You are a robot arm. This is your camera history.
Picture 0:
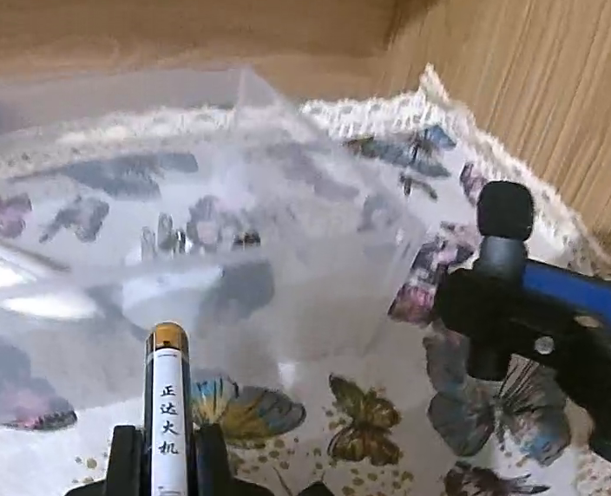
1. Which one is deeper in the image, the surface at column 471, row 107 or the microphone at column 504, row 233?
surface at column 471, row 107
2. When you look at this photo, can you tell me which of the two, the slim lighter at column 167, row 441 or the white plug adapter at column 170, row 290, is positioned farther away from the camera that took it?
white plug adapter
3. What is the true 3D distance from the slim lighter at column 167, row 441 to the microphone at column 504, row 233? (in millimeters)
114
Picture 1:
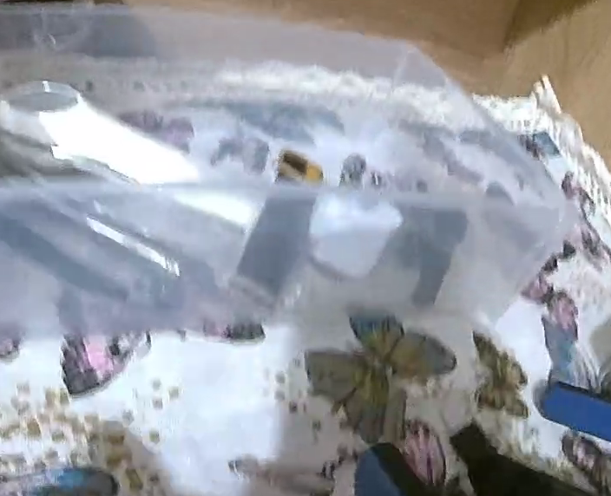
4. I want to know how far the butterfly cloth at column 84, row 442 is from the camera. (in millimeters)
153
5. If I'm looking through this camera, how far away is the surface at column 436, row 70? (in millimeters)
306
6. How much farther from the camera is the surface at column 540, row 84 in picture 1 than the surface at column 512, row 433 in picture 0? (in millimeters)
219
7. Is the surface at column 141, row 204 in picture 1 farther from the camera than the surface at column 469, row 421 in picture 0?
No
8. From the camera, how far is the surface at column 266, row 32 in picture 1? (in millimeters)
287
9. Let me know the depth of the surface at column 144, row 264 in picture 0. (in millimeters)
158
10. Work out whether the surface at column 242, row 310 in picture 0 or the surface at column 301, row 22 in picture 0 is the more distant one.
surface at column 301, row 22 in picture 0
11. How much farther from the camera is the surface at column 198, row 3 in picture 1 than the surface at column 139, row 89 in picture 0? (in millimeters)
102
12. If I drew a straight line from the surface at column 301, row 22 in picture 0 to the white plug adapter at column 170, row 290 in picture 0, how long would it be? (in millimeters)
366
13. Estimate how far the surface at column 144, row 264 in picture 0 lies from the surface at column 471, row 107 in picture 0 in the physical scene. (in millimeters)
370
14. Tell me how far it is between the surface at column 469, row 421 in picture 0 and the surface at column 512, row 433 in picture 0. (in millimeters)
25
